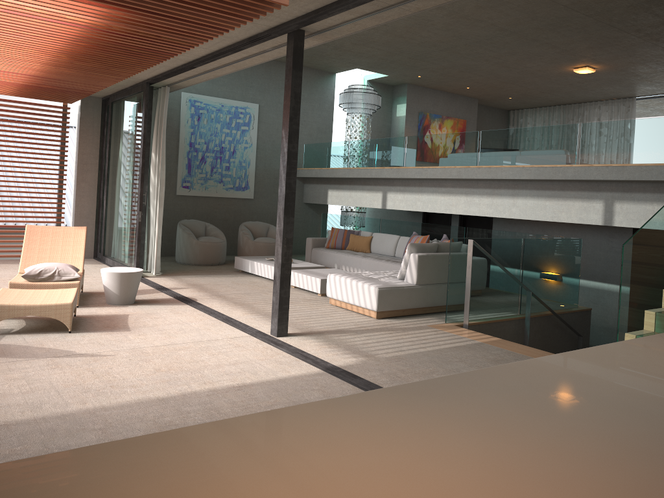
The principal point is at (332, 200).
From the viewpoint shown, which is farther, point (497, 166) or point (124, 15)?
point (497, 166)

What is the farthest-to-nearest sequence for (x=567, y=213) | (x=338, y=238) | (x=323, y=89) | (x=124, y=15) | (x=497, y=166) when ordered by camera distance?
(x=323, y=89) → (x=338, y=238) → (x=497, y=166) → (x=567, y=213) → (x=124, y=15)

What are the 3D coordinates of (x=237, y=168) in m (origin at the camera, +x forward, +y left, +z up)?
(12.16, 2.02, 0.69)

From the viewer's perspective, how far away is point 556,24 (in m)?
9.07

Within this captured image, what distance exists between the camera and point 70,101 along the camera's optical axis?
9968mm

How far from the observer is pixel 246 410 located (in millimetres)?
3636

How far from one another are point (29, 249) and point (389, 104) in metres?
9.73

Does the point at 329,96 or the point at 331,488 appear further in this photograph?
the point at 329,96

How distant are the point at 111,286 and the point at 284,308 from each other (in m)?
2.31

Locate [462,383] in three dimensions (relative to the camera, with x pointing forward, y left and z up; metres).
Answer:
(1.49, -0.34, -0.47)

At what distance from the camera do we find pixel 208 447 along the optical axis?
3.40 ft

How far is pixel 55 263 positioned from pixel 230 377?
3306mm

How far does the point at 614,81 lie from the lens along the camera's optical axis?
12.8m

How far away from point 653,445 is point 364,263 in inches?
326

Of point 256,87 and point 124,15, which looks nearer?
point 124,15

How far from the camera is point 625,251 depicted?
15.3 ft

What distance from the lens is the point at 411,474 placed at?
0.97 m

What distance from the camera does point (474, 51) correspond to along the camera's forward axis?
10950 mm

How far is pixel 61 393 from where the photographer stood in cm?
375

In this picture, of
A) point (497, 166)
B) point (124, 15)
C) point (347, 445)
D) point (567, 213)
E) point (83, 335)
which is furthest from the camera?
point (497, 166)

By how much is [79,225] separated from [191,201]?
2.17 m

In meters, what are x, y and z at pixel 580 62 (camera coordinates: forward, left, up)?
(11.32, -4.90, 2.73)

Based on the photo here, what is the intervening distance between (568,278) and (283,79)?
7516 millimetres
